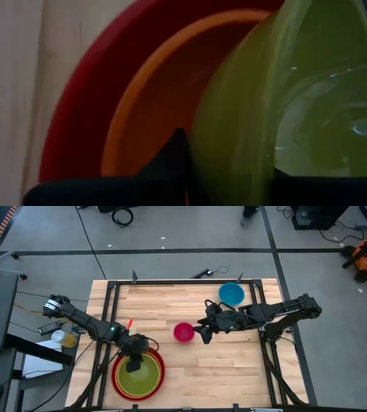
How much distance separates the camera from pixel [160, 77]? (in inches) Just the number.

4.8

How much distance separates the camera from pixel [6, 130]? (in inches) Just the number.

6.4

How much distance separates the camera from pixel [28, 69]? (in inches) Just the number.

6.5

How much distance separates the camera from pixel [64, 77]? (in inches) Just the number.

6.9

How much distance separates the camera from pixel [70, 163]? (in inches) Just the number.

3.5

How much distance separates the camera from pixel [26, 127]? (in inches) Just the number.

6.6

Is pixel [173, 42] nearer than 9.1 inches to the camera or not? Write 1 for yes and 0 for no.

1

